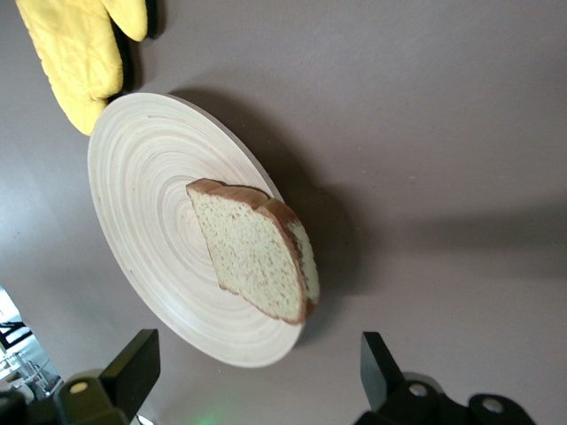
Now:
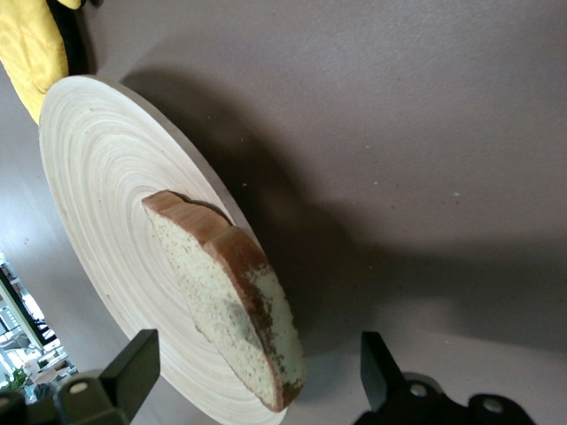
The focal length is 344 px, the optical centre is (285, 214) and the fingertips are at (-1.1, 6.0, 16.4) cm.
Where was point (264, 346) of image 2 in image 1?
[297, 271]
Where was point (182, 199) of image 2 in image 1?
[221, 184]
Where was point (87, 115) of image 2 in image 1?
[143, 120]
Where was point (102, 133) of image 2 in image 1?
[152, 134]
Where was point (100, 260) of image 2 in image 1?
[126, 240]
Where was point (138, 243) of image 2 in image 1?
[165, 224]
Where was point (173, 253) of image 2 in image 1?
[212, 224]
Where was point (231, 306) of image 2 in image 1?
[273, 249]
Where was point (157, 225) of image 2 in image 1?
[200, 203]
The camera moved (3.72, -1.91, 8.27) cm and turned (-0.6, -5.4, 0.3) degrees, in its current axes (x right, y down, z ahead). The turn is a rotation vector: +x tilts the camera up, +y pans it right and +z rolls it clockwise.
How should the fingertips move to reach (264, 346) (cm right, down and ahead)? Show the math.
Same point in image 1: (297, 271)
Lens distortion: small
Without the rotation = (297, 271) rotated by (0.6, 5.4, -0.3) degrees = (330, 268)
Disparity in y = 268 - 346 = -78 px
Pixels from centre = 268 - 214 = 54 px
Depth = (focal length × move down - pixels from centre × move ahead) / disparity = (344 × (-1.91) - 54 × 8.27) / (-78) = (-657.04 - 446.58) / (-78) = -1103.62 / (-78) = 14.1 cm
Right of the camera = (x - centre x) × depth / focal length = (264 - 285) × 14.1 / 344 = -0.9 cm
Down from the camera = (y - centre y) × depth / focal length = (346 - 214) × 14.1 / 344 = 5.4 cm
Offset = (right, down, depth) - fingertips = (-0.9, 5.4, 14.1) - (-1.1, 6.0, 16.4) = (0.2, -0.6, -2.3) cm
Between the fingers? yes
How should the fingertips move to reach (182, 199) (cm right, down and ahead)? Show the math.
Same point in image 1: (221, 184)
Lens distortion: small
Without the rotation = (221, 184) rotated by (0.6, 5.4, -0.3) degrees = (254, 181)
Disparity in x = 254 - 182 = 72 px
Pixels from centre = 254 - 285 = -31 px
Depth = (focal length × move right - pixels from centre × move ahead) / disparity = (344 × 3.72 - (-31) × 8.27) / 72 = (1279.68 - (-256.37)) / 72 = 1536.05 / 72 = 21.3 cm
Right of the camera = (x - centre x) × depth / focal length = (182 - 285) × 21.3 / 344 = -6.4 cm
Down from the camera = (y - centre y) × depth / focal length = (199 - 214) × 21.3 / 344 = -0.9 cm
Offset = (right, down, depth) - fingertips = (-6.4, -0.9, 21.3) - (-1.1, 6.0, 16.4) = (-5.3, -6.9, 4.9) cm
Between the fingers? no
